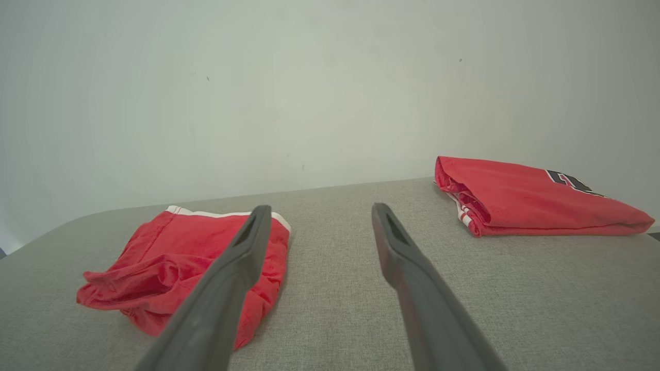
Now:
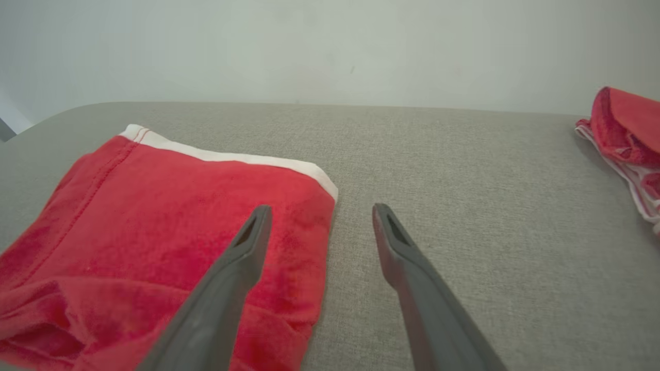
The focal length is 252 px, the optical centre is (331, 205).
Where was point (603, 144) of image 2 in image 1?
[441, 185]
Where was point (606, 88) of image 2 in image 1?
[438, 157]
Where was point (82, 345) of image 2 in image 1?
[166, 290]
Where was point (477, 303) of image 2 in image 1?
[366, 266]
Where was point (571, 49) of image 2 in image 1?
[435, 138]
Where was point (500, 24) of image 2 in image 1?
[389, 131]
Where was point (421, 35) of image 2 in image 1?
[343, 143]
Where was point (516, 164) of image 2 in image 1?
[395, 204]
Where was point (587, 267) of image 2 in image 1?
[424, 242]
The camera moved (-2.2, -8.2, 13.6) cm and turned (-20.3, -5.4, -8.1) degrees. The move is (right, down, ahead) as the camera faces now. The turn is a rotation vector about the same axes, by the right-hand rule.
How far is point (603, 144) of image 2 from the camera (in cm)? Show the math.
In image 1: (441, 185)
Lens distortion: too large to triangulate
Estimated depth ≈ 21.6 cm
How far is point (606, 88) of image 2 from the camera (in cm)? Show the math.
In image 1: (438, 157)
Lens distortion: too large to triangulate
Estimated depth ≈ 22.8 cm
